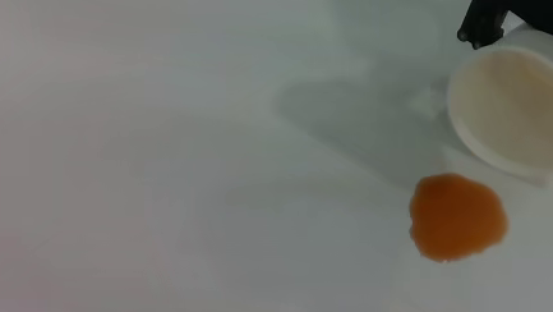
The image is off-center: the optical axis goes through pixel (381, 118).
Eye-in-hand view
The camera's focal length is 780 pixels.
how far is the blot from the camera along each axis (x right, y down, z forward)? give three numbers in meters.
(0.037, 0.048, 0.385)
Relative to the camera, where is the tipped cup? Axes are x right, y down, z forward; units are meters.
(0.071, -0.006, 0.402)
